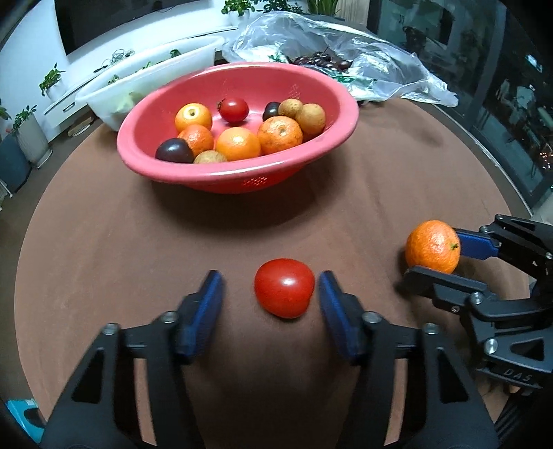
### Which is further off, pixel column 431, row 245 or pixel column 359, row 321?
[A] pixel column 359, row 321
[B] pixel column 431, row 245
B

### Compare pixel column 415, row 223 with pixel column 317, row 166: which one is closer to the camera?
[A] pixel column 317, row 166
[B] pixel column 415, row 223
B

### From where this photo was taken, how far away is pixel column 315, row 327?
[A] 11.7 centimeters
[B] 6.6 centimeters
A

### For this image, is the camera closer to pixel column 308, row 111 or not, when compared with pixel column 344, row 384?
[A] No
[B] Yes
A

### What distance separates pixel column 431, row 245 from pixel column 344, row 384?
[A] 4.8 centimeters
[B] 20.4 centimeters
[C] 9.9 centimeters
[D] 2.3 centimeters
C

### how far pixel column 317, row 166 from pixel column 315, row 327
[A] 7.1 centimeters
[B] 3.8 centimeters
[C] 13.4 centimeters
C

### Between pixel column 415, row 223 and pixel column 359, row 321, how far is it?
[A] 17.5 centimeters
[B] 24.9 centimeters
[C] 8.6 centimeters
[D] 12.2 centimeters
D

